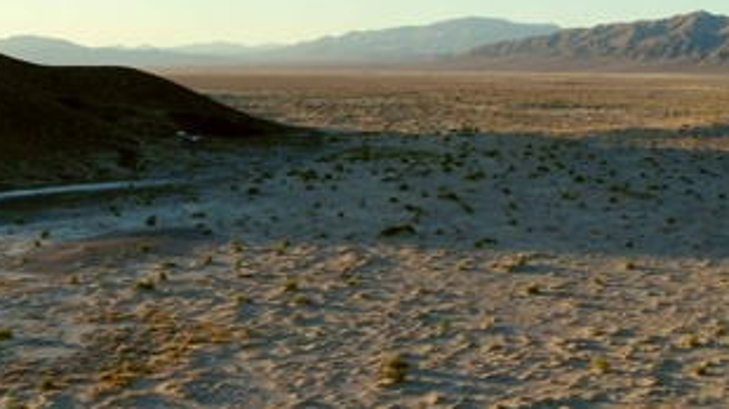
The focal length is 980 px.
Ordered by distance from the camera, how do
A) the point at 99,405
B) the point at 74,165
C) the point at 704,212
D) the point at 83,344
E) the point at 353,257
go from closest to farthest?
1. the point at 99,405
2. the point at 83,344
3. the point at 353,257
4. the point at 704,212
5. the point at 74,165

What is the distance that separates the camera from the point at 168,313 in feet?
64.9

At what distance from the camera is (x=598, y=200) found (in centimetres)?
3287

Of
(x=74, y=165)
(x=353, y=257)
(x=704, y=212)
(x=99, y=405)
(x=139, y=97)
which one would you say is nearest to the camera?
(x=99, y=405)

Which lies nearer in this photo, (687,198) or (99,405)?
(99,405)

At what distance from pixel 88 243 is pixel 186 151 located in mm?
21603

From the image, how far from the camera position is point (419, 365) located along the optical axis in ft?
53.2

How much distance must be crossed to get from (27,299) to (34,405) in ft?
22.1

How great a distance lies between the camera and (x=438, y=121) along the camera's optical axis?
245 feet

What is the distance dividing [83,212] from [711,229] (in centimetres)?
1976

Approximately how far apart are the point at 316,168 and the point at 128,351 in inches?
1062

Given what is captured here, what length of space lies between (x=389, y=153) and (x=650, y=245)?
80.3 ft

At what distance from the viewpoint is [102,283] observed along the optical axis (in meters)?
22.4

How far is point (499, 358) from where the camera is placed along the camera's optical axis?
16.5 meters

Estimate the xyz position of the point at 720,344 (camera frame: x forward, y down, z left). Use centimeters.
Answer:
(1674, 246, -627)

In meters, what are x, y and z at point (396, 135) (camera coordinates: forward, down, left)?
(61.38, -4.36, -2.04)

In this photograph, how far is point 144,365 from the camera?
16.5 m

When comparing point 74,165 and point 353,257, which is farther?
point 74,165

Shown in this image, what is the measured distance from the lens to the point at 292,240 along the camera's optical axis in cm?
2714

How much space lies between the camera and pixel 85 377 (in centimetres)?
1601

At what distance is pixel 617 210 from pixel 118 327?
17.7 meters

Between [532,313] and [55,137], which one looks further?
[55,137]

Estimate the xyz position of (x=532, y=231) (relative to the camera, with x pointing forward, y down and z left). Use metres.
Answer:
(27.90, 0.78, -4.87)
